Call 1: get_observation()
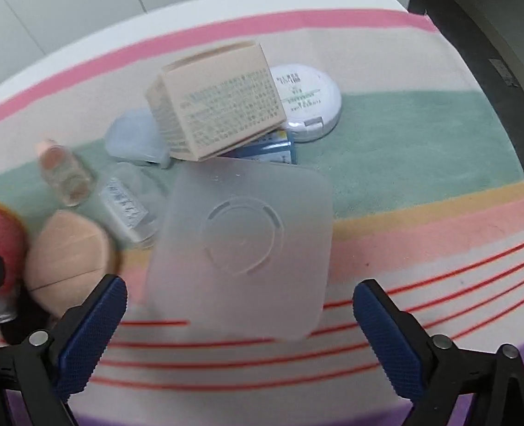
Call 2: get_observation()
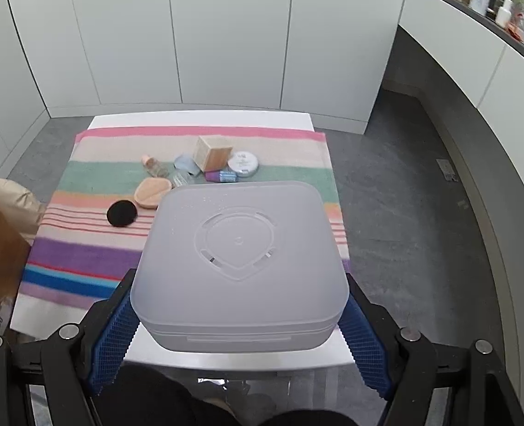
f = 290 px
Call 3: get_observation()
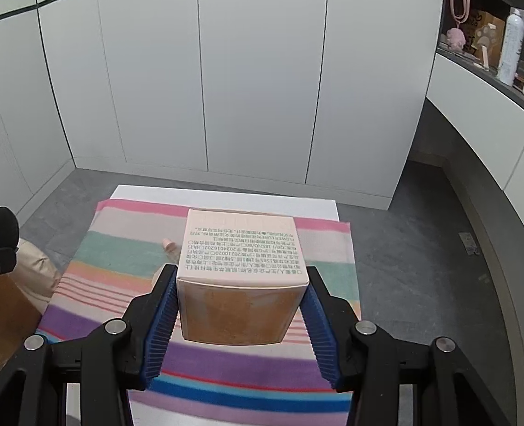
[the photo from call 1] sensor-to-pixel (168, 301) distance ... 0.144 metres
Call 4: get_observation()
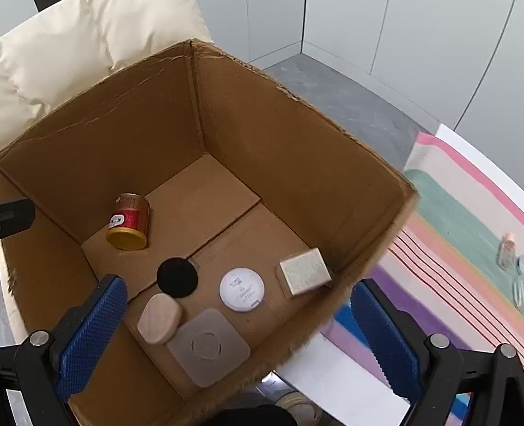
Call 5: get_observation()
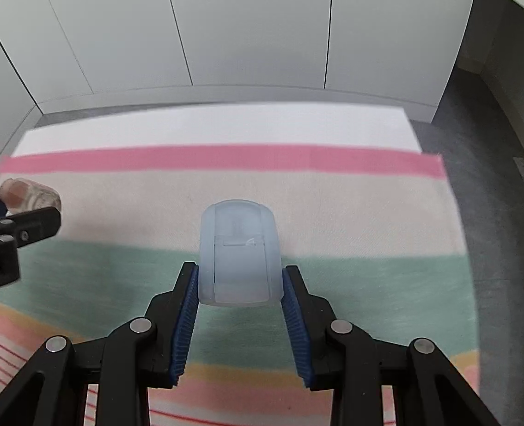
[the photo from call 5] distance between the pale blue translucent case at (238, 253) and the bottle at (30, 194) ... 0.147 metres
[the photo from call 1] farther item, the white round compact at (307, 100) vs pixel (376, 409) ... the white round compact at (307, 100)
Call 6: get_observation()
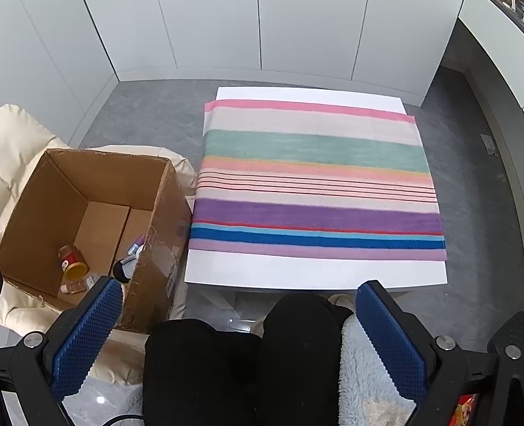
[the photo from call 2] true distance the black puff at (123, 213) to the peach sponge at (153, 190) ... 0.067 metres
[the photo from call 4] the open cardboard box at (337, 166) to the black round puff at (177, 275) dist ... 0.243 metres
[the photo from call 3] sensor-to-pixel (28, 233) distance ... 1.077 metres
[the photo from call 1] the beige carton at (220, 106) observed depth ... 0.116 metres
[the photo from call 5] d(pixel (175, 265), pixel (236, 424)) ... 0.129 metres
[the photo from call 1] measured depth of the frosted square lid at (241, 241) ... 0.153 metres
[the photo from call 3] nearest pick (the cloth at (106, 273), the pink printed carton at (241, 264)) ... the pink printed carton
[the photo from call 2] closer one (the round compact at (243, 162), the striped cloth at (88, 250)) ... the striped cloth
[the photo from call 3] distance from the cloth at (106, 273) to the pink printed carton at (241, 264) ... 0.475 metres
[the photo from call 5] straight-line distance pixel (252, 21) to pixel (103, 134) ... 0.647 metres
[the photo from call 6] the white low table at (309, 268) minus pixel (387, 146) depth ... -0.126 metres
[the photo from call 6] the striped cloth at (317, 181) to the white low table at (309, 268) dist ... 0.197 metres
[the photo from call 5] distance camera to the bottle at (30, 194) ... 0.144 metres
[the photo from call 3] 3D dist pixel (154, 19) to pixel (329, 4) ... 0.679 metres
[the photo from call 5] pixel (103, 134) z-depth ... 0.298 metres
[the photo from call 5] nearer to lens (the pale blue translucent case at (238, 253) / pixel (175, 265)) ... the pale blue translucent case at (238, 253)
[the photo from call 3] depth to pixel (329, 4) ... 0.783 metres
